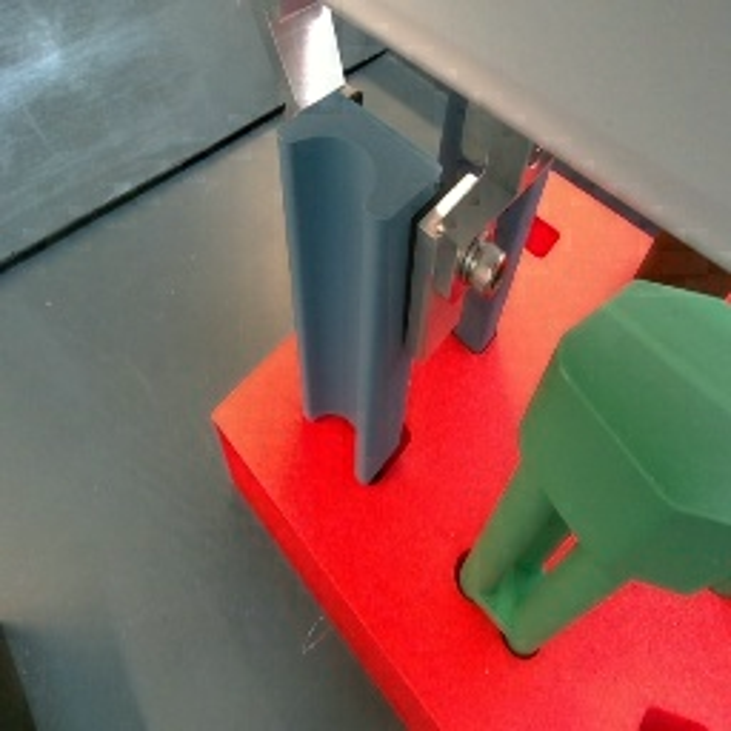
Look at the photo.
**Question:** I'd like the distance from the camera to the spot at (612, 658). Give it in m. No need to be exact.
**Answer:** 0.15 metres

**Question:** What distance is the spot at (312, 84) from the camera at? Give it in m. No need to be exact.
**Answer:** 0.12 metres

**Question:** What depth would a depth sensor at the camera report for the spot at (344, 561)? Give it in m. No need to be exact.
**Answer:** 0.17 metres

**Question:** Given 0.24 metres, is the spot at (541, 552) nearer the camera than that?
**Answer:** Yes

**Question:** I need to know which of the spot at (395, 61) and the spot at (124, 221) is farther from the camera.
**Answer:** The spot at (395, 61)

